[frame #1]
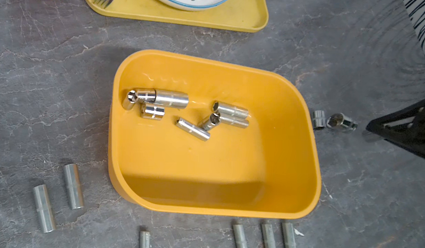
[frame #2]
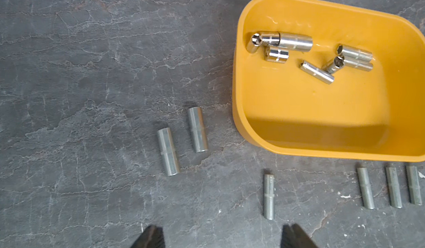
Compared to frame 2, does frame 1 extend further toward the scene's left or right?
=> Right
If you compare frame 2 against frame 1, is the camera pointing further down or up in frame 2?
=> Down
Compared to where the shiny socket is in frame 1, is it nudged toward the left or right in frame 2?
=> Right
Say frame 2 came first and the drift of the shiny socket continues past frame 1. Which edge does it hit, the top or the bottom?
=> The bottom
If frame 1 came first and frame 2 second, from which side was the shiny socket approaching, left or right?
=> Left
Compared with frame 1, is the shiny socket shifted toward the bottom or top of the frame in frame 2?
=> Top
